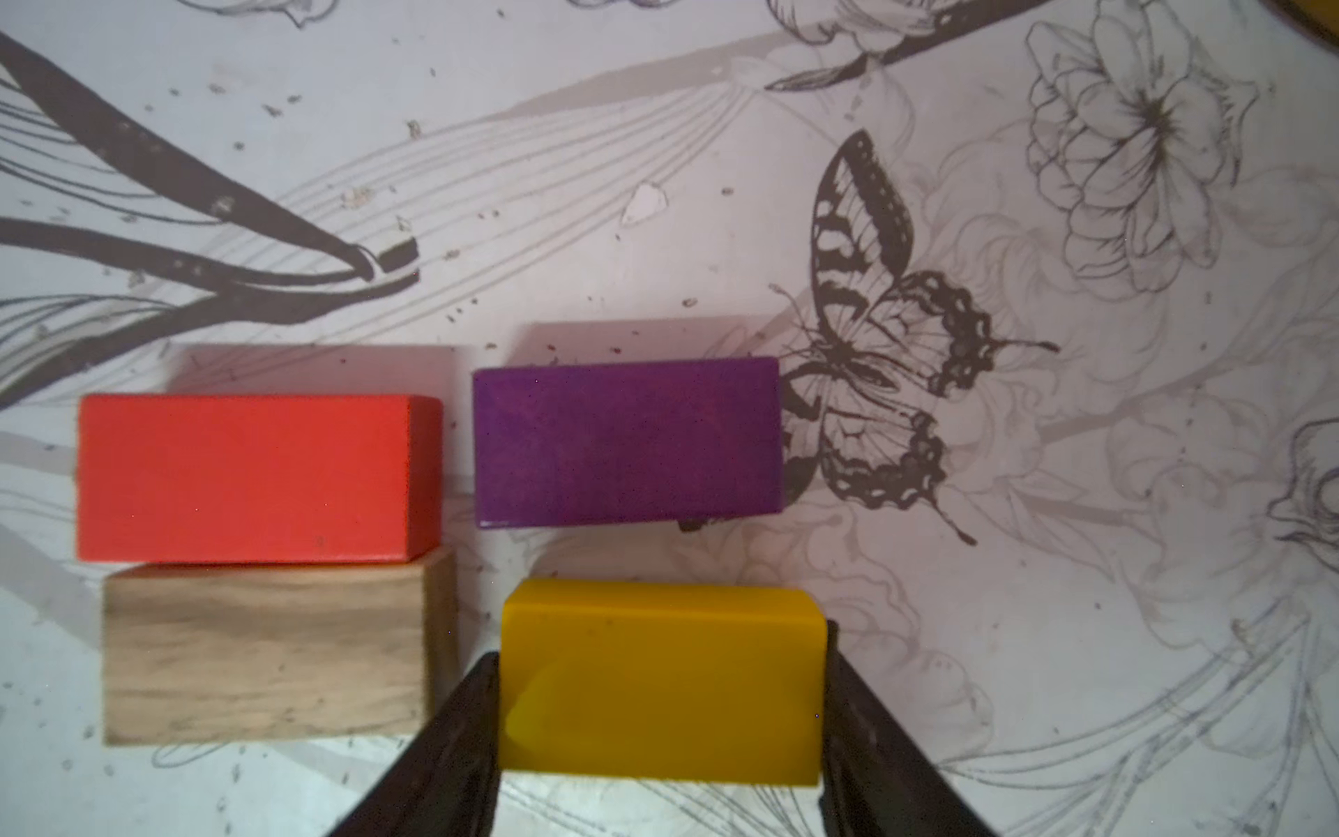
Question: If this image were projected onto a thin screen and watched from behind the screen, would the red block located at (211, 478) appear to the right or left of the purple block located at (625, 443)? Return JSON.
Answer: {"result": "right"}

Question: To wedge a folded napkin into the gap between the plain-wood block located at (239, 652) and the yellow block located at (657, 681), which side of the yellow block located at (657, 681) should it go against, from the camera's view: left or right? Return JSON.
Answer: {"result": "left"}

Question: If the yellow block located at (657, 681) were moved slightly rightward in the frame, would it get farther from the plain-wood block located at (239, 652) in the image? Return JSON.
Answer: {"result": "yes"}

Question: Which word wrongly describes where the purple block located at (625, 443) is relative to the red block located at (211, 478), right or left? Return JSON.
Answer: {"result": "left"}

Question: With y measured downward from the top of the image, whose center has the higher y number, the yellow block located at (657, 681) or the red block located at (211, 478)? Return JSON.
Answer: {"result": "the yellow block"}

